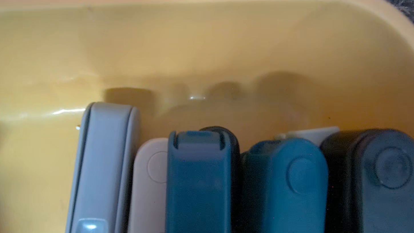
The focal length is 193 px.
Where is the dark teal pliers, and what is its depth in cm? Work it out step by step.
Position in the image: (198, 188)
Endpoints: (166, 212), (231, 215)
Span in pixels = sqrt((231 - 166)^2 + (215 - 212)^2) = 65 px
Physical span: about 2.6 cm
Depth = focal length * physical span / span in pixels = 193 * 2.6 / 65 = 7.7 cm
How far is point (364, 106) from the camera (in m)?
0.106
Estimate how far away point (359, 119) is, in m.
0.110
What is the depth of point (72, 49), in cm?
8.4
